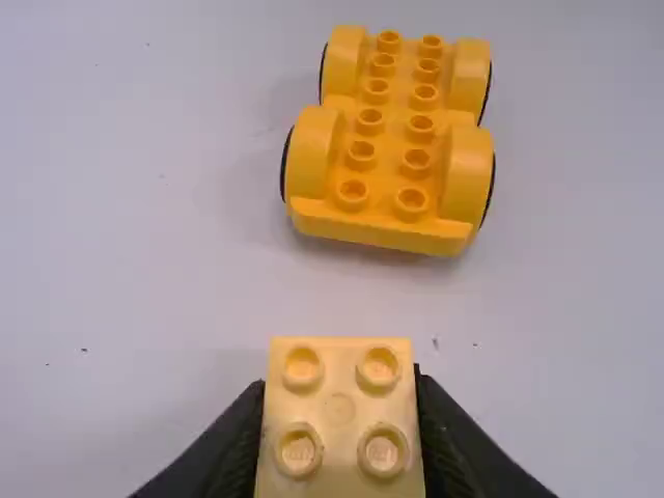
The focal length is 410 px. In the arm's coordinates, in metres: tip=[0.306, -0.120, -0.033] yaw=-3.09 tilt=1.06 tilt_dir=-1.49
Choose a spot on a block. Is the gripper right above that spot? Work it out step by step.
Block: at (339, 410)
Spot straight below the gripper: (342, 399)
Offset right in the image ≈ 0.000 m
Offset up in the image ≈ -0.004 m
Image right, in the arm's axes = (cos(yaw), sin(yaw)) = (cos(-3.09), sin(-3.09)) = (-0.999, -0.052)
Image up, in the arm's axes = (-sin(yaw), cos(yaw)) = (0.052, -0.999)
Move = offset right × image right + offset up × image up = 0.000 × (-0.999, -0.052) + (-0.004) × (0.052, -0.999) = (0.000, 0.004) m
Goal = tip + move = (0.306, -0.120) + (0.000, 0.004) = (0.306, -0.116) m
Length of the move = √(0.000² + 0.004²) = 0.004 m
Lined up (within 0.02 m)? 0.004 < 0.02, so yes
